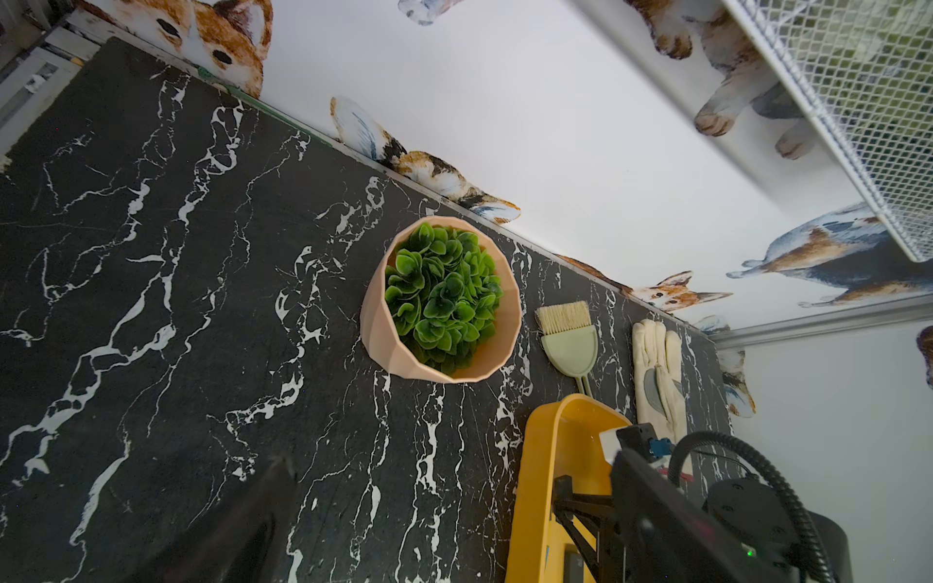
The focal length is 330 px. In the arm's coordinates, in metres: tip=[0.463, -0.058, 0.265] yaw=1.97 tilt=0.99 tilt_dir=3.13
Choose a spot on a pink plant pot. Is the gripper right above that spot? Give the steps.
Pink plant pot: pixel (377, 331)
Spot straight below the gripper: (309, 445)
Error right in the image ≈ 0.023 m
Error up in the image ≈ 0.081 m
Image right, in the arm's axes = (cos(yaw), sin(yaw)) = (cos(1.97), sin(1.97)) = (-0.389, 0.921)
Image up, in the arm's axes = (-sin(yaw), cos(yaw)) = (-0.921, -0.389)
Move = error right * image right + error up * image up = 0.023 * (-0.389, 0.921) + 0.081 * (-0.921, -0.389) = (-0.084, -0.010) m
Target = tip + move = (0.463, -0.058) + (-0.084, -0.010) = (0.379, -0.068) m
Length of the move = sqrt((-0.084)^2 + (-0.010)^2) = 0.085 m
Lined up (within 0.02 m)? 0.085 >= 0.02, so no
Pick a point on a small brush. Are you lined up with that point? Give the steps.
Small brush: pixel (571, 341)
Spot straight below the gripper: (309, 445)
Error right in the image ≈ 0.347 m
Error up in the image ≈ 0.129 m
Image right, in the arm's axes = (cos(yaw), sin(yaw)) = (cos(1.97), sin(1.97)) = (-0.389, 0.921)
Image up, in the arm's axes = (-sin(yaw), cos(yaw)) = (-0.921, -0.389)
Move = error right * image right + error up * image up = 0.347 * (-0.389, 0.921) + 0.129 * (-0.921, -0.389) = (-0.254, 0.269) m
Target = tip + move = (0.463, -0.058) + (-0.254, 0.269) = (0.209, 0.211) m
Length of the move = sqrt((-0.254)^2 + 0.269^2) = 0.370 m
Lined up (within 0.02 m)? 0.370 >= 0.02, so no
